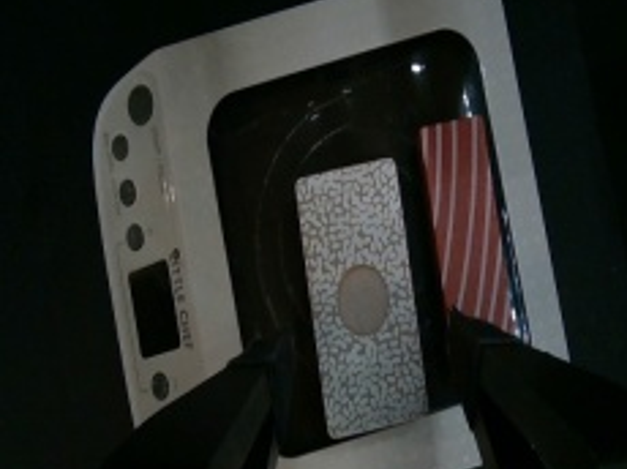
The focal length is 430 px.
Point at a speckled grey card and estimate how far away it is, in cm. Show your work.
Location: (363, 295)
Edge pixels: (313, 305), (410, 291)
Size in pixels = sqrt((410 - 313)**2 + (305 - 291)**2) = 98 px
Physical size ~ 3.8 cm
Depth = focal length * physical size / size in pixels = 430 * 3.8 / 98 = 16.7 cm
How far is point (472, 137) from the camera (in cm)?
17.9
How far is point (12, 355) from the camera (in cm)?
20.2
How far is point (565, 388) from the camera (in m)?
0.09
